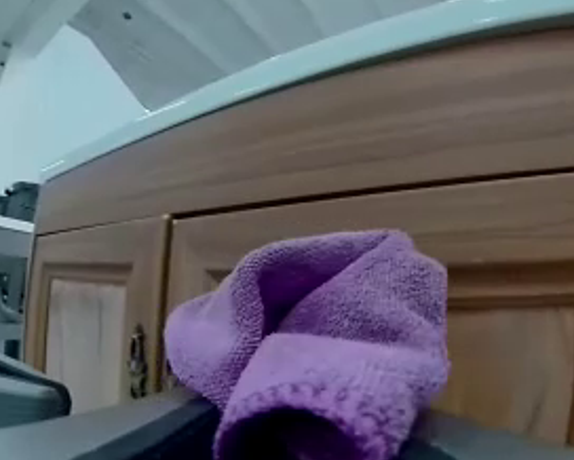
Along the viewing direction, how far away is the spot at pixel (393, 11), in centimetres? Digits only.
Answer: 478.6
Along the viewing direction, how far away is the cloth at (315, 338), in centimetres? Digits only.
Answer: 8.2
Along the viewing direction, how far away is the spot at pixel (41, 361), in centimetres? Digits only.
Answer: 29.1
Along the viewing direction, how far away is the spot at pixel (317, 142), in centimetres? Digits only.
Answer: 16.4
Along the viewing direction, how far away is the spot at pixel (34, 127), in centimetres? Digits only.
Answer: 269.3
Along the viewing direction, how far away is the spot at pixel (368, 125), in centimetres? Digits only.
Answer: 15.2
